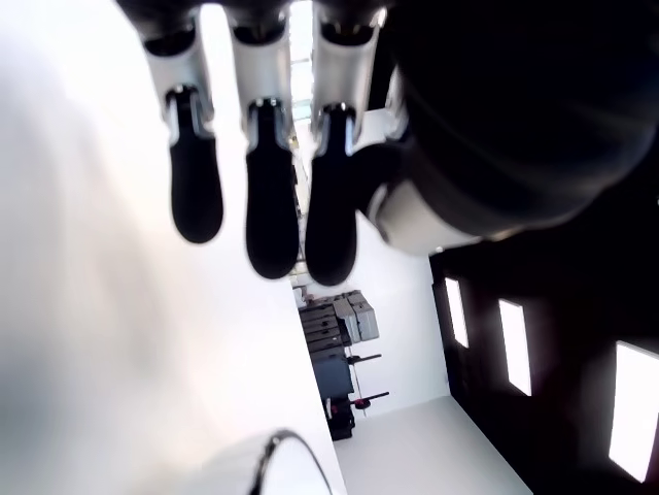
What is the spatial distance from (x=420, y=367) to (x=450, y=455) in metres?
1.037

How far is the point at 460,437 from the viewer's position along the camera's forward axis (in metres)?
3.610

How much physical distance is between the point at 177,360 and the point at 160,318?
0.053 ft

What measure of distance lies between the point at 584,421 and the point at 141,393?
300.2 cm

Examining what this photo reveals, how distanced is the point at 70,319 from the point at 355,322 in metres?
3.552

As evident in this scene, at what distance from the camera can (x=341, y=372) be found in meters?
3.358

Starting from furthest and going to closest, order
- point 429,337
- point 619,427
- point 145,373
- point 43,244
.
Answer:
point 429,337
point 619,427
point 145,373
point 43,244

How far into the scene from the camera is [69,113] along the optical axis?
0.093 meters

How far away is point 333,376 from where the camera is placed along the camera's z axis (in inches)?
132.59

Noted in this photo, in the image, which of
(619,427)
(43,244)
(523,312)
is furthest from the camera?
(523,312)

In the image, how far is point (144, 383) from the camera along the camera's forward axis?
10.3 centimetres

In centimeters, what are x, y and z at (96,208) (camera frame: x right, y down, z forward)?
(-6.1, -1.1, 10.1)

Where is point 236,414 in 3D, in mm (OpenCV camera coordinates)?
(-41, 74, 181)

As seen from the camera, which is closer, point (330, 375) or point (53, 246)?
point (53, 246)

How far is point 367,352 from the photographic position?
4218 millimetres

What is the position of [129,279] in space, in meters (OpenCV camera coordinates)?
(-0.056, 0.009, 0.112)

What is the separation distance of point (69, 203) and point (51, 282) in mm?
23

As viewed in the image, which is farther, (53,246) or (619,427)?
(619,427)

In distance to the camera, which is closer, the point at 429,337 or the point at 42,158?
the point at 42,158

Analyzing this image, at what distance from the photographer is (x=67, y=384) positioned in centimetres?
6.8

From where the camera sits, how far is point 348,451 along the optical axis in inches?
147.20

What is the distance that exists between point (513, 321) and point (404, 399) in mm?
1735

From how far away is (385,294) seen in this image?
13.445 feet
